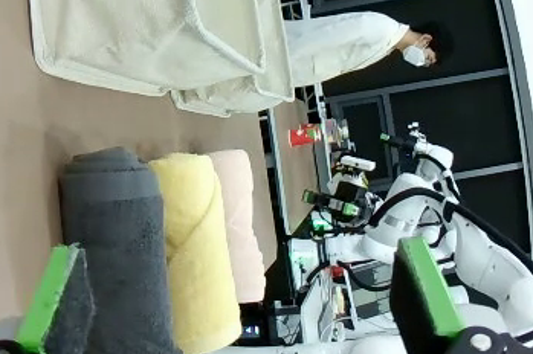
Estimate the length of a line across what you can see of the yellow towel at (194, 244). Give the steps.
Physical span ≈ 21.3 cm
Opposite edges: (182, 154), (210, 349)
Span in the image = sqrt((210 - 182)^2 + (349 - 154)^2) = 197 px
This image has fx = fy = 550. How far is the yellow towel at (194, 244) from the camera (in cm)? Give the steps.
Distance from the camera = focal length * physical span / span in the image = 550 * 21.3 / 197 = 59.5 cm
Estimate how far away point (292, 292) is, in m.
2.228
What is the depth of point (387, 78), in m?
4.553
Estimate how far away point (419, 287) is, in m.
0.125
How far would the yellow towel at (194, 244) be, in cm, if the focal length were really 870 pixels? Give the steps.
Distance from the camera = focal length * physical span / span in the image = 870 * 21.3 / 197 = 94.1 cm
